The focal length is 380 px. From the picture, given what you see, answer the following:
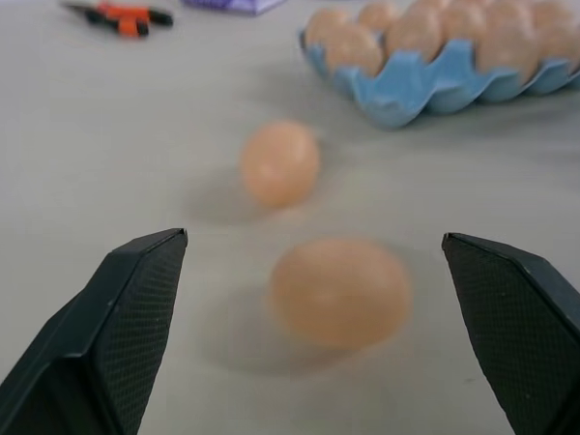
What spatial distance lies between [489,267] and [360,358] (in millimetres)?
61

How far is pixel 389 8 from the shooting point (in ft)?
0.961

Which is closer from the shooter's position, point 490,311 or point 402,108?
point 490,311

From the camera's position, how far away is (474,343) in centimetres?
8.8

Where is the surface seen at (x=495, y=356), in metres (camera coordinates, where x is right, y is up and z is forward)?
(0.042, -0.029, 0.078)

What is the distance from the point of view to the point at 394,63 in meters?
0.253

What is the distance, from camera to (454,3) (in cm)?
30.4

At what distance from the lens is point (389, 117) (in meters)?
0.231

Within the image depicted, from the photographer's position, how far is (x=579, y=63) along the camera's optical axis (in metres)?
0.266

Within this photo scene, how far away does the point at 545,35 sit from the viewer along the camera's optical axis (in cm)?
26.8

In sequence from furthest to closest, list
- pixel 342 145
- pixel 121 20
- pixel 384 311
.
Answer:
pixel 121 20
pixel 342 145
pixel 384 311

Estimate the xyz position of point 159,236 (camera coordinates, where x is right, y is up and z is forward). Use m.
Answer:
(-0.031, -0.005, 0.092)

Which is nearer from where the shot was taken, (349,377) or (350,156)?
(349,377)

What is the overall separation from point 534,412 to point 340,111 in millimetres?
233

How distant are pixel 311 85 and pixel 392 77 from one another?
0.247ft

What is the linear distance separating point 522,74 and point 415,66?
68 millimetres

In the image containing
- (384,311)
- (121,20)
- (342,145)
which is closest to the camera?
(384,311)

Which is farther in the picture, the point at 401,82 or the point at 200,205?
the point at 401,82

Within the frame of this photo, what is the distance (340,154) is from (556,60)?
162 mm

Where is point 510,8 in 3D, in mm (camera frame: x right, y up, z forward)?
(171, 163, 295)

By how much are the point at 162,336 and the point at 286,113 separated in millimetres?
214

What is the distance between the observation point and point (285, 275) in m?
0.121

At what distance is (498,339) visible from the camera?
0.077 meters
